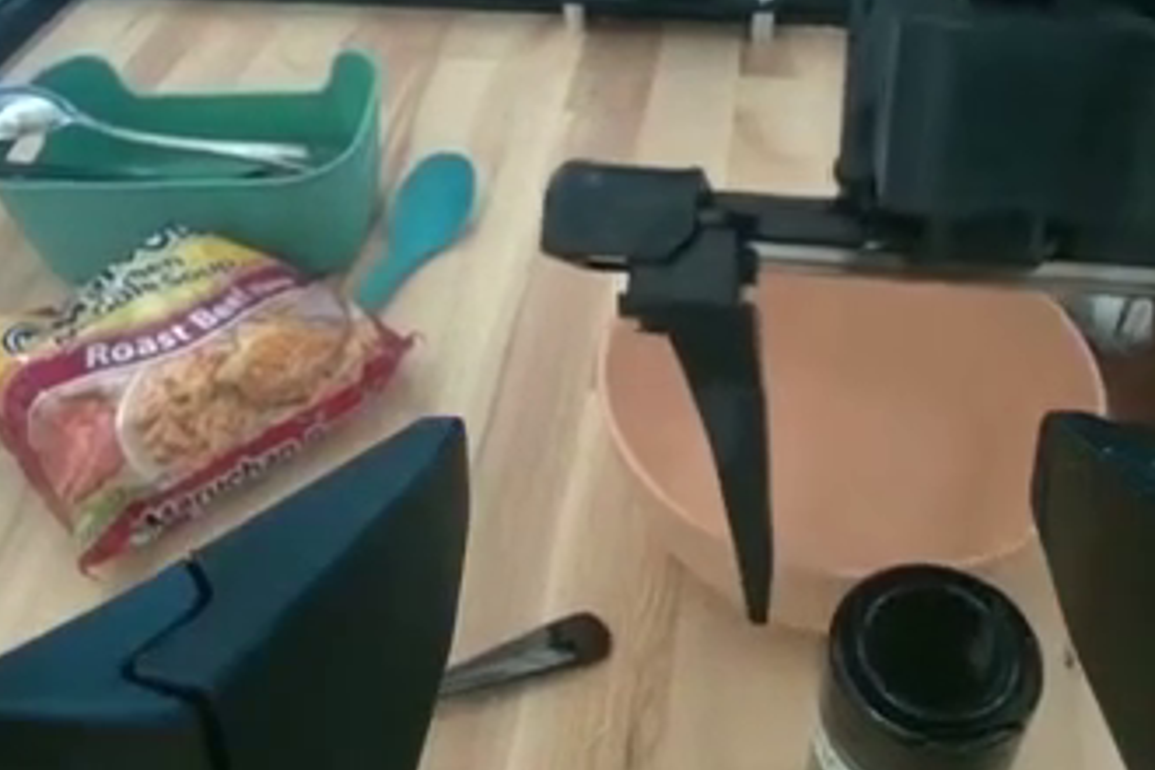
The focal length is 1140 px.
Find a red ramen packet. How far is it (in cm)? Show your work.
Position in the image: (159, 386)
Edge pixels: (17, 461), (318, 283)
Apparent size = sqrt((318 - 17)^2 + (461 - 283)^2) = 350 px
True size ≈ 11.5 cm
Depth = focal length * true size / apparent size = 1140 * 11.5 / 350 = 37.5 cm
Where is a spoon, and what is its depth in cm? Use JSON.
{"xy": [432, 208], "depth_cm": 50.8}
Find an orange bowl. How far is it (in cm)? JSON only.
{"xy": [922, 369], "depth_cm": 39.6}
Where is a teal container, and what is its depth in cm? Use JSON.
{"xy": [299, 218], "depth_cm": 45.5}
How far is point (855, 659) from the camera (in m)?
0.23
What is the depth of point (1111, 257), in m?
0.24
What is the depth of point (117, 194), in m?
0.43
